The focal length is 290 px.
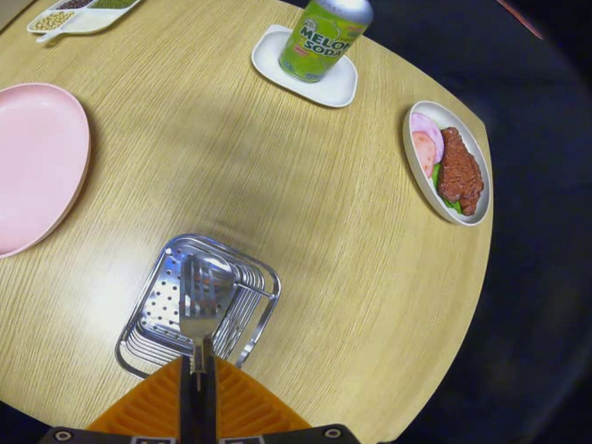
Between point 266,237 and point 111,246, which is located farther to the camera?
point 266,237

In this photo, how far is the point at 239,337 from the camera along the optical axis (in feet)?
0.794

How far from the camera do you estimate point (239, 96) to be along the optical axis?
0.943ft

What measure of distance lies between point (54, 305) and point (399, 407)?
448 mm

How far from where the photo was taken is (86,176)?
21.3 cm

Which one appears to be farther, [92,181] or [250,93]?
[250,93]

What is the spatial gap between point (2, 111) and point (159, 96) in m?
0.179

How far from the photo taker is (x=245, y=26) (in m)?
0.316

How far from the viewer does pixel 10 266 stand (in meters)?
0.168

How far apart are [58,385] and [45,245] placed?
0.164 metres

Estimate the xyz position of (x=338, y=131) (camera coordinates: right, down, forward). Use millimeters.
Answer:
(55, -119, 327)

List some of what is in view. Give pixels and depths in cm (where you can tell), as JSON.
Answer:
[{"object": "fork", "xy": [202, 302]}, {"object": "table", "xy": [193, 159], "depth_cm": 25.6}, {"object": "wire holder", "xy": [245, 302]}, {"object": "meat dish", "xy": [448, 163]}, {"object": "pink plate", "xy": [10, 168], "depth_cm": 17.6}]

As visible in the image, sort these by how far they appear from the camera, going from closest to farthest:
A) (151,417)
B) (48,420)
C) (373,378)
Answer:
(151,417), (48,420), (373,378)

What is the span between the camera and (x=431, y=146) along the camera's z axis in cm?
36.1

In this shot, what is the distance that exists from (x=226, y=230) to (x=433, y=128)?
13.34 inches

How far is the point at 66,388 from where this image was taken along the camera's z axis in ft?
0.553

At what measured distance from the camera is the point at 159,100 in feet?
0.829

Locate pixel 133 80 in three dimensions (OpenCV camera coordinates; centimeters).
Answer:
(-15.7, -18.2, 24.5)
